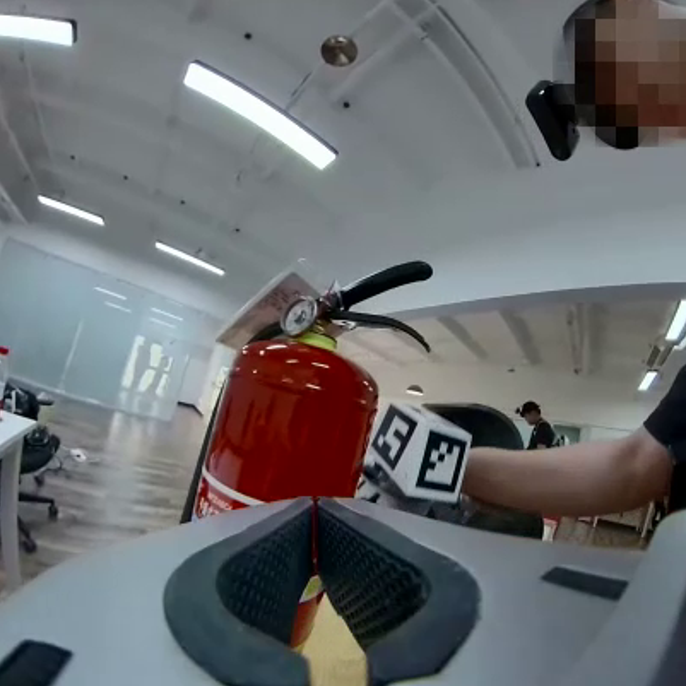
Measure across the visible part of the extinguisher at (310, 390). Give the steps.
True span ~ 11.3 cm
Edges: (240, 354), (372, 422)
Span in pixels = sqrt((372 - 240)**2 + (422 - 354)**2) = 148 px
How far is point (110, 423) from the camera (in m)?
3.228
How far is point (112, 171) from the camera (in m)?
2.894
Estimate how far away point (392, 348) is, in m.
5.511
